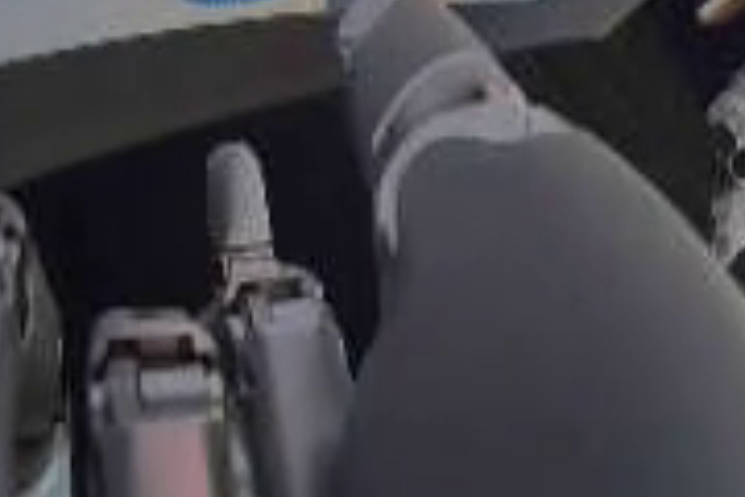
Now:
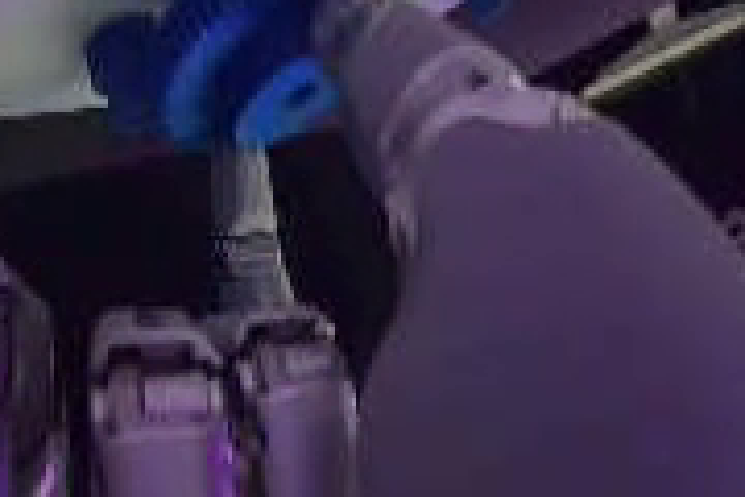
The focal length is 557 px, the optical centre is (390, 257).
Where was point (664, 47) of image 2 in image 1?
out of view
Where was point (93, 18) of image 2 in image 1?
out of view
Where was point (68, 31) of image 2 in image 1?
out of view
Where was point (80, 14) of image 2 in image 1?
out of view
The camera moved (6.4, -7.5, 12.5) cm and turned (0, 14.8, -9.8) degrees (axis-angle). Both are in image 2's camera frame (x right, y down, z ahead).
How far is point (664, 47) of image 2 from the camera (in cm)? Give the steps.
Same point in image 1: out of view, so can't triangulate
Depth by eye: about 136.0 cm
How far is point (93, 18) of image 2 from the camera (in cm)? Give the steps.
Same point in image 1: out of view, so can't triangulate
Depth by eye: about 12.5 cm
